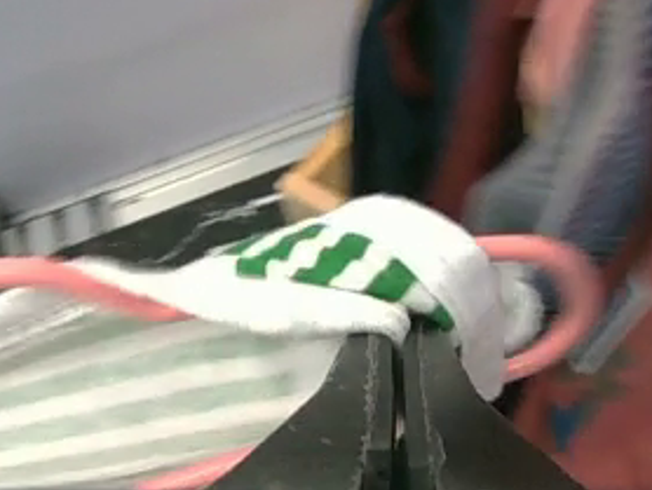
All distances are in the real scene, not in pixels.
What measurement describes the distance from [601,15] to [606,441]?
0.837ft

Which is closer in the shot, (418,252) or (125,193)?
(418,252)

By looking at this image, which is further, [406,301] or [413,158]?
[413,158]

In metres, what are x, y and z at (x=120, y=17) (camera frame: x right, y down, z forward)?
(-0.147, -0.164, 0.673)

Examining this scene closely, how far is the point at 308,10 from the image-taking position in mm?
719

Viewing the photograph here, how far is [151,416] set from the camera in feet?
0.58

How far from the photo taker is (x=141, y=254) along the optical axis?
2.253 feet

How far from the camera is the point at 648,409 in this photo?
40.9 centimetres

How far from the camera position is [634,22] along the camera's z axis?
0.782 feet

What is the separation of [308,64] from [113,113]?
0.16 m

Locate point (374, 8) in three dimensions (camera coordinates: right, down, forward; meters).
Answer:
(0.025, -0.123, 0.474)

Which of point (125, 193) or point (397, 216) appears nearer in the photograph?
point (397, 216)

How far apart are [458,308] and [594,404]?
30.4 centimetres

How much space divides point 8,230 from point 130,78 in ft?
0.51

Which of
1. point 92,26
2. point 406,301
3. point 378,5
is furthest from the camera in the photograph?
point 92,26

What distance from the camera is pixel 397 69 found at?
0.46 metres

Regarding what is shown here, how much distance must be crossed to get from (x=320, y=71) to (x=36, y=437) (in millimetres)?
614

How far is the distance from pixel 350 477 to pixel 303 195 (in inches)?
21.44

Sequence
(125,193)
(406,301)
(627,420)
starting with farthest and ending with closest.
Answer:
1. (125,193)
2. (627,420)
3. (406,301)

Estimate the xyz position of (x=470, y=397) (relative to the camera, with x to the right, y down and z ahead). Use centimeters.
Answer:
(1.7, 1.7, 10.5)

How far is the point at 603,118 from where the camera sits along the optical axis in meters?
0.27

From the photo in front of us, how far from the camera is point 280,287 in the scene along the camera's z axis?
0.484 feet

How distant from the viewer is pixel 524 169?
29.5cm
